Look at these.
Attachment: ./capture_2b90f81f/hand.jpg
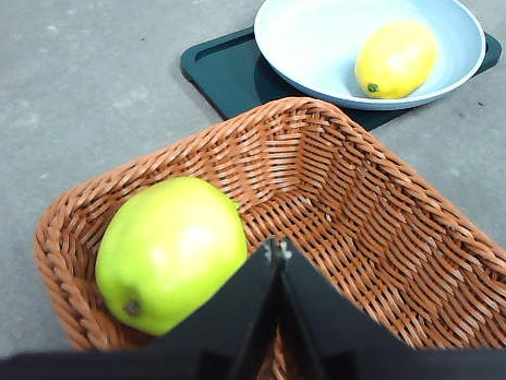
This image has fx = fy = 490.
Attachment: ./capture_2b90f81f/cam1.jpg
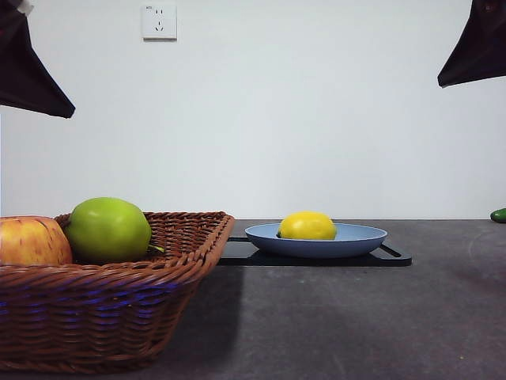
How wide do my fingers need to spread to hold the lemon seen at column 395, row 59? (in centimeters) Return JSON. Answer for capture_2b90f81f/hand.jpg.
{"result_cm": 7.4}
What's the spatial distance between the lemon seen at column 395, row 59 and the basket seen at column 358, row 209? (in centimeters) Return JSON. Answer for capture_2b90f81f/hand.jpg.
{"result_cm": 13.9}
